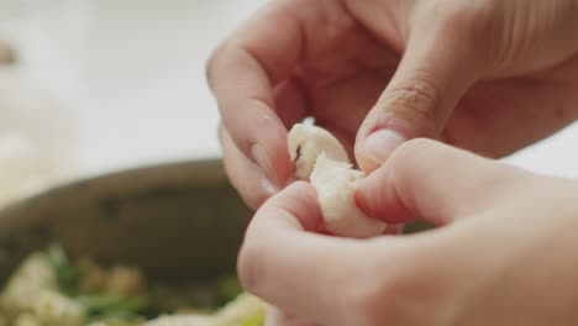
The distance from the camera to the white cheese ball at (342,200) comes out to 36.1 centimeters.
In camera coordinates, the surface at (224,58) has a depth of 47.6 centimeters.
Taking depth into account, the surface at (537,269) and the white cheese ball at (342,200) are 8.8 centimeters apart.
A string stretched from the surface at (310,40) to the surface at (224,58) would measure 3.7 centimeters.
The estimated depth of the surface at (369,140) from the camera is 39.1 centimeters.
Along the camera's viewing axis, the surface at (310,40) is 49.3 centimeters out.
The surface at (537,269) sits 28.3 centimeters from the camera.
